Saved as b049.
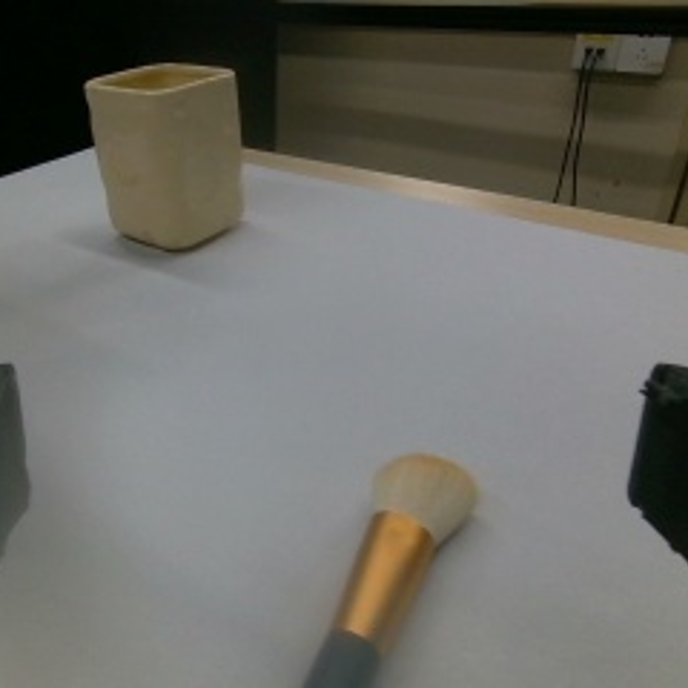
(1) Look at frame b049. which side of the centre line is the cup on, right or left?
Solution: left
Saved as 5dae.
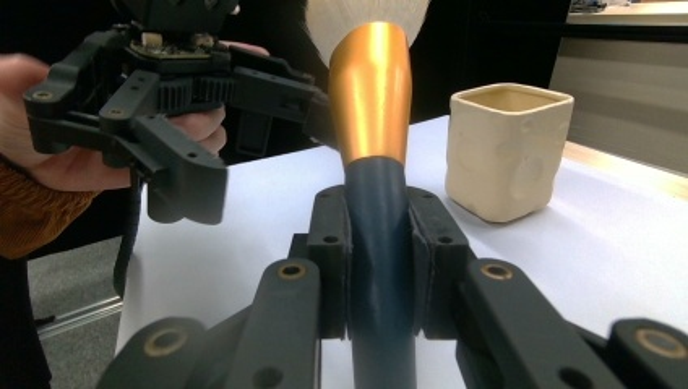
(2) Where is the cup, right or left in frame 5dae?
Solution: right
